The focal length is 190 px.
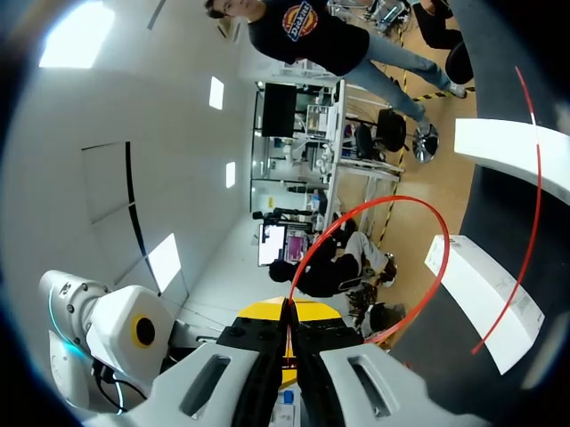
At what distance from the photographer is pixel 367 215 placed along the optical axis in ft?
8.101

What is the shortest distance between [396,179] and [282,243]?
1581 mm

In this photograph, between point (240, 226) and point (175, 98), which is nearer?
point (175, 98)

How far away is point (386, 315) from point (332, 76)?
4.540 m

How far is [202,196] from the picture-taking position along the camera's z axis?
3095mm

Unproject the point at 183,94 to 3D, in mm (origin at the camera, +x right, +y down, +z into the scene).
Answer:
(-1442, -1663, 1833)

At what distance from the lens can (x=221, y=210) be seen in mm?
4084

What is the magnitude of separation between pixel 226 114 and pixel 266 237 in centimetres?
296.5

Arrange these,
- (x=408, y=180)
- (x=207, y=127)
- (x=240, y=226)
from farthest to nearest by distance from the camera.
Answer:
(x=240, y=226) > (x=207, y=127) > (x=408, y=180)

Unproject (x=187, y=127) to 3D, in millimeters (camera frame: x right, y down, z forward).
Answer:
(-1478, -1302, 2204)

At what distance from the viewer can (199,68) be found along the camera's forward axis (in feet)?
6.445

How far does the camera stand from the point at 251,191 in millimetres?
5597

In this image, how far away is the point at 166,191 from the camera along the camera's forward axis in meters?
2.004

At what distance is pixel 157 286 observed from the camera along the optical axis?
177.1cm

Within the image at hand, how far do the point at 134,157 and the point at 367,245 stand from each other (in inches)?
99.34

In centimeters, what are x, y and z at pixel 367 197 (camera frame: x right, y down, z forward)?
(98.7, -24.9, 224.0)

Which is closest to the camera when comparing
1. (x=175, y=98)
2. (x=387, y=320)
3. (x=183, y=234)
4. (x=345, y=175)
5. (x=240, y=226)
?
(x=387, y=320)

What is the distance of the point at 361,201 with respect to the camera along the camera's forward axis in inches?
110.61

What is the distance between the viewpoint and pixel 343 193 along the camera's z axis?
3.734m

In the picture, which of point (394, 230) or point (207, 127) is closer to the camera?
point (394, 230)

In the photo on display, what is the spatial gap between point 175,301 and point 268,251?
161.3cm

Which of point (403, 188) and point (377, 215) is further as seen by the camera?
point (377, 215)

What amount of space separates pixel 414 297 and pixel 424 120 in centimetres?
151.0
